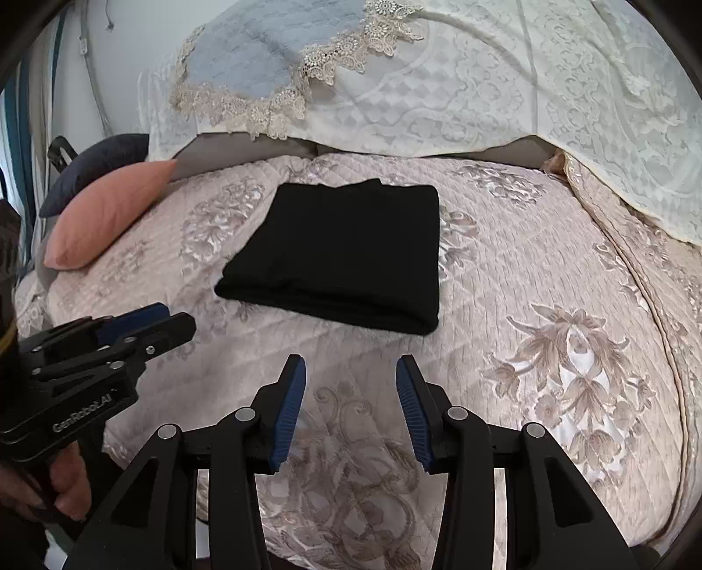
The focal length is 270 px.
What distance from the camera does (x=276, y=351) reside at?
0.204 meters

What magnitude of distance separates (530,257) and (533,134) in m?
0.300

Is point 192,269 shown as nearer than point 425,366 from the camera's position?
No

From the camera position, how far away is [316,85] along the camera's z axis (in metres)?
0.426

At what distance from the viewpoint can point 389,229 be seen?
0.250m

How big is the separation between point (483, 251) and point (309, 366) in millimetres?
200

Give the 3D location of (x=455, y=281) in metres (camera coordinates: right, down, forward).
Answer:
(0.095, -0.011, 0.227)

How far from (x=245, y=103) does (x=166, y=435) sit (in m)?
0.683

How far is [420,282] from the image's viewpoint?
0.639 feet

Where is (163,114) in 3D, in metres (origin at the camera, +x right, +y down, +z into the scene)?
(-0.598, -0.581, 0.569)

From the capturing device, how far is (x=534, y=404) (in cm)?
13.9

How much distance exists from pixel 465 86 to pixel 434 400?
20.41 inches

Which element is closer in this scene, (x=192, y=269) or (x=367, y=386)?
(x=367, y=386)

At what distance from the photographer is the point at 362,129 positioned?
0.466 m

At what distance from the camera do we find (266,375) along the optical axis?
0.191 m

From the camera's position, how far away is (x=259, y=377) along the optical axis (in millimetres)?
190

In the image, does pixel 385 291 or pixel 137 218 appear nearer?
pixel 385 291
